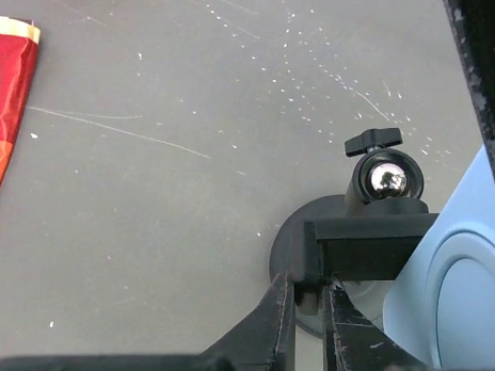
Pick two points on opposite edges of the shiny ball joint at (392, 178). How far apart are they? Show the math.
Real size ≈ 1.4 cm
Edge pixels: (371, 185), (405, 175)
Apparent size = √((405 - 371)² + (185 - 175)²) = 35 px
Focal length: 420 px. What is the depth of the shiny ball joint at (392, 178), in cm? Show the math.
Depth = focal length × real size / apparent size = 420 × 1.4 / 35 = 16.8 cm
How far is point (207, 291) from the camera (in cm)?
31.7
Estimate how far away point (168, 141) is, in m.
0.35
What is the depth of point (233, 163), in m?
0.34
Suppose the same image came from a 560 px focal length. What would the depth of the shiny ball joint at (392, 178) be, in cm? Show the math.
Depth = focal length × real size / apparent size = 560 × 1.4 / 35 = 22.4 cm
